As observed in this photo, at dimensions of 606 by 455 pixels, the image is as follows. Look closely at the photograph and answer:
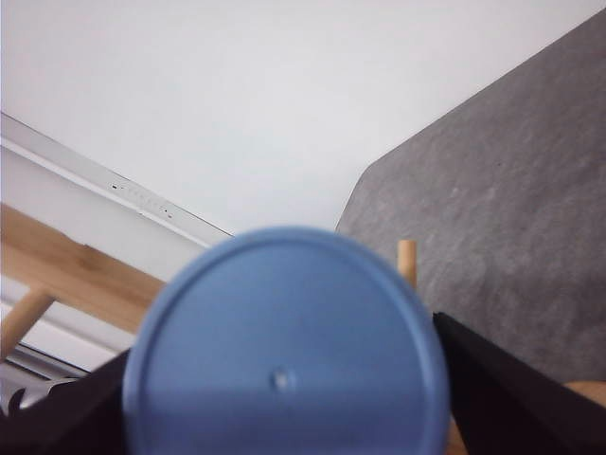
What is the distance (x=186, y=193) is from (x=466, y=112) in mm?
658

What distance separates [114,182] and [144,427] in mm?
1071

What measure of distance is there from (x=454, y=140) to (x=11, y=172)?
105.5 cm

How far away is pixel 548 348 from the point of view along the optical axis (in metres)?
0.326

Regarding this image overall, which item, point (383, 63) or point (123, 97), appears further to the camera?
point (123, 97)

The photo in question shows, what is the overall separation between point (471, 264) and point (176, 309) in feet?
1.399

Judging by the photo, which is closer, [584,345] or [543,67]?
[584,345]

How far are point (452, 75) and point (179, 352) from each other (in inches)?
25.63

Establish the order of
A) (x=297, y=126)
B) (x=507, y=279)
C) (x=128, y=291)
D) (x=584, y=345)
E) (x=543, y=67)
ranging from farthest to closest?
(x=297, y=126) → (x=543, y=67) → (x=507, y=279) → (x=584, y=345) → (x=128, y=291)

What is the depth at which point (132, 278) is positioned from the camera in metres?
0.179

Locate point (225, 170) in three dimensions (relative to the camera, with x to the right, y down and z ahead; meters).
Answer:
(-0.188, -0.124, 0.945)

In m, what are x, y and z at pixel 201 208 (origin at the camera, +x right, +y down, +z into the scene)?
(-0.271, -0.045, 1.057)

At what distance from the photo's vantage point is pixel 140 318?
170 millimetres

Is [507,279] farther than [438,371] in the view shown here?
Yes

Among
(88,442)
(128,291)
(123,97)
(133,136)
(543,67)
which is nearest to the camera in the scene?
(88,442)

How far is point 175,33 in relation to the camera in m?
0.736

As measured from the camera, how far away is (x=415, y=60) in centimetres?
63.8

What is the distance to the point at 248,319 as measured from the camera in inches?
3.46

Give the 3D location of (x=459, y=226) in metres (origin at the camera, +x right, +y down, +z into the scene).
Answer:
(0.182, 0.000, 0.525)

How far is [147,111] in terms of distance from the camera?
88.0 centimetres

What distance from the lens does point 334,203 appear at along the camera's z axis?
0.947 meters

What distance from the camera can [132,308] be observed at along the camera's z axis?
0.171m
